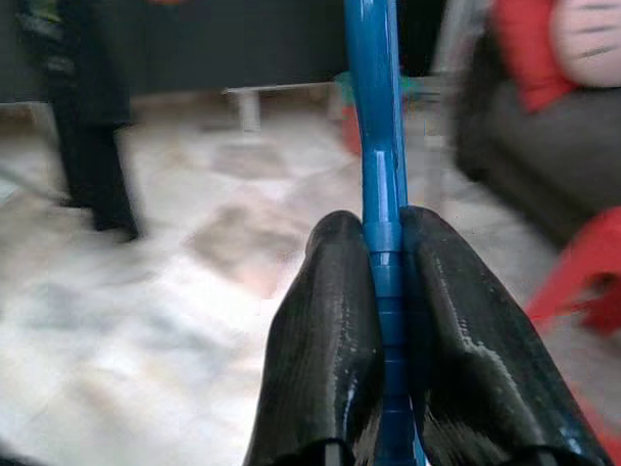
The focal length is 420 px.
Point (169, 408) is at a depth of 0.808 m.
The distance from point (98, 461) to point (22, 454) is 0.141 m.
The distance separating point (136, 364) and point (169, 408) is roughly 0.129 m.
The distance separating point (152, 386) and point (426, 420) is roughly 0.890 m.
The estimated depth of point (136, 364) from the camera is 0.871 m.
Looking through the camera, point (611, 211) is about 0.933 m away.
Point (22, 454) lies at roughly 0.756 m from the camera.
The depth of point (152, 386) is 0.838 m.
